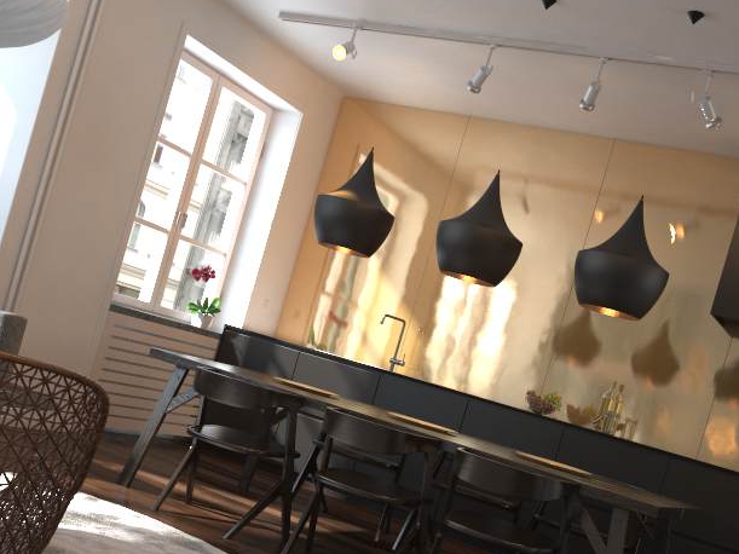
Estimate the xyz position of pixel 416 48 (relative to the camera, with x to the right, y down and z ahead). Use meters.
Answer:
(0.28, -1.36, 6.58)

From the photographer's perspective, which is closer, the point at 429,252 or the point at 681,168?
the point at 681,168

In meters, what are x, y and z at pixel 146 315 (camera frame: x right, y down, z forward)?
(-1.41, 0.24, 6.74)

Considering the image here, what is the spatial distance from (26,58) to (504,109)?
314 centimetres

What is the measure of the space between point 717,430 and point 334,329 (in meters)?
2.79

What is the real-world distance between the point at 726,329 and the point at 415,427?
9.36 ft

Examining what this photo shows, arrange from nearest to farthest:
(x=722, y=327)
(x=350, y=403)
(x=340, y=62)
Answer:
(x=350, y=403) < (x=722, y=327) < (x=340, y=62)

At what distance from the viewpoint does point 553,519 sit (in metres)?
5.26

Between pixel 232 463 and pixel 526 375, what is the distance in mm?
2059

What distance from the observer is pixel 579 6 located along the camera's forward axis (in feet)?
17.1

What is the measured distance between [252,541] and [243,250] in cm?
349

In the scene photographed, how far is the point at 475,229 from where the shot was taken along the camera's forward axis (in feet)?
16.2

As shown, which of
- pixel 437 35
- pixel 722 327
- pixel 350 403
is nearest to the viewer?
pixel 350 403

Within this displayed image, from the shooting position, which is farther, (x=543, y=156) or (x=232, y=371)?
(x=543, y=156)

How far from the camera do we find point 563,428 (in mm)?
6291

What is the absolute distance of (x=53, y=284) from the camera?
599cm

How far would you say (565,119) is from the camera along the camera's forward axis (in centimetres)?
714

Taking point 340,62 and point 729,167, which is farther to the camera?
point 340,62

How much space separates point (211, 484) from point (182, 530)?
1491mm

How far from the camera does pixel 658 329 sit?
6.87 meters

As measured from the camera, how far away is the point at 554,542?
4246mm

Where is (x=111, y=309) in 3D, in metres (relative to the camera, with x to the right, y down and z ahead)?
(-1.56, 0.19, 6.44)

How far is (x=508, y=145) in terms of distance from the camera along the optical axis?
7581mm
